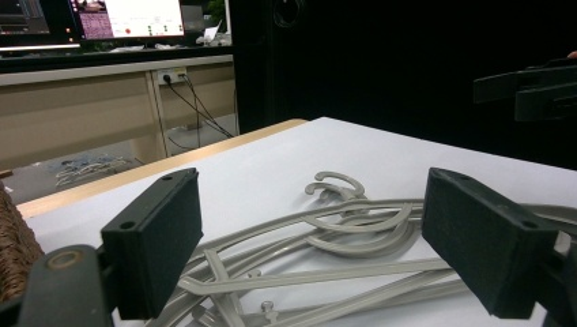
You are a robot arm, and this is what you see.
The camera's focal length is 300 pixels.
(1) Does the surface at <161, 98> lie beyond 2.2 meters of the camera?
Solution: No.
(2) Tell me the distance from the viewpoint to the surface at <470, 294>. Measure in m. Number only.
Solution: 0.25
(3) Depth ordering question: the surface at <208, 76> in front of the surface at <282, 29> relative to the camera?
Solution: No.
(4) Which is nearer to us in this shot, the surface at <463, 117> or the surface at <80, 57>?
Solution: surface at <463, 117>
